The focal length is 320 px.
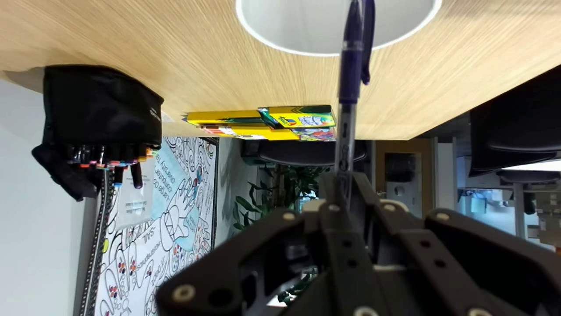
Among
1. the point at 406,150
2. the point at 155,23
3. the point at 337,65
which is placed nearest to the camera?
the point at 155,23

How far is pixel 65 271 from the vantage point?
80.8 cm

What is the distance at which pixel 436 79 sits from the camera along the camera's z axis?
20.29 inches

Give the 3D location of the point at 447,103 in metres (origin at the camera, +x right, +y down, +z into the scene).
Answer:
(0.332, -0.113, 0.651)

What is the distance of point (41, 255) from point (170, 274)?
72.6cm

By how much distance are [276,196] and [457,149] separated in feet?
12.18

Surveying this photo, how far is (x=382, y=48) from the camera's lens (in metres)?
0.41

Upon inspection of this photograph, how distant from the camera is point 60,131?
515 mm

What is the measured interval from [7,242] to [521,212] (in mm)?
5850

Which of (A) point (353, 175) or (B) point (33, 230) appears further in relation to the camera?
(B) point (33, 230)

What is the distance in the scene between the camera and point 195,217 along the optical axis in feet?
5.61

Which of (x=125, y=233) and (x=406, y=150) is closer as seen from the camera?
(x=125, y=233)

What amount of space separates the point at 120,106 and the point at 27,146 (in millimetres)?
327

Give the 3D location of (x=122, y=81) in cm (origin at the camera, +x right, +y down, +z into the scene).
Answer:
(-26.4, -12.8, 53.1)

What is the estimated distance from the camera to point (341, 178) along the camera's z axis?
0.516 feet

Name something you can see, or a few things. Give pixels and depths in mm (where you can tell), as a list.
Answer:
- clear-barreled pen [349, 76]
- black pouch [103, 107]: 515 mm

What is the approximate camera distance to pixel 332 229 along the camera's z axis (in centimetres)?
10.6

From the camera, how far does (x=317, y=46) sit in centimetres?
18.3
